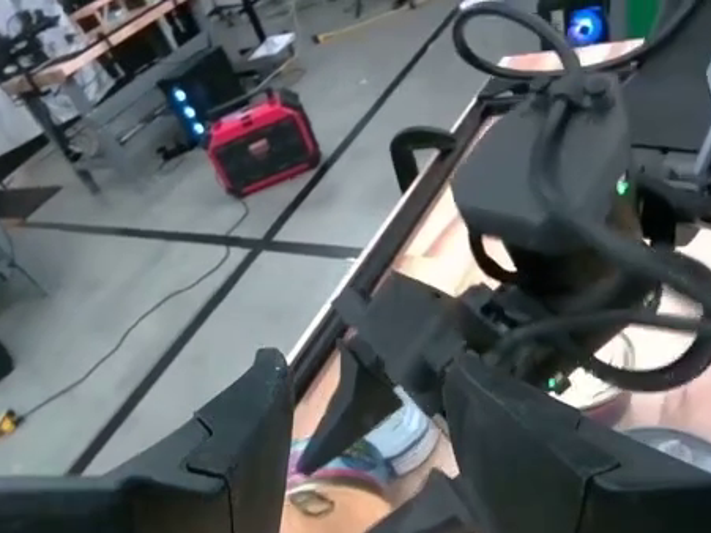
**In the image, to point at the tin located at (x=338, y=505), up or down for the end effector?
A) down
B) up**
A)

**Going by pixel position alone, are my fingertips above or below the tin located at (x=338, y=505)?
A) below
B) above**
B)

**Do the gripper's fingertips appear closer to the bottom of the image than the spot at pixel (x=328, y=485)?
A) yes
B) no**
B)

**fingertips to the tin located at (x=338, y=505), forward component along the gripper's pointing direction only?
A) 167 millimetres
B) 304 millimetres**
A)

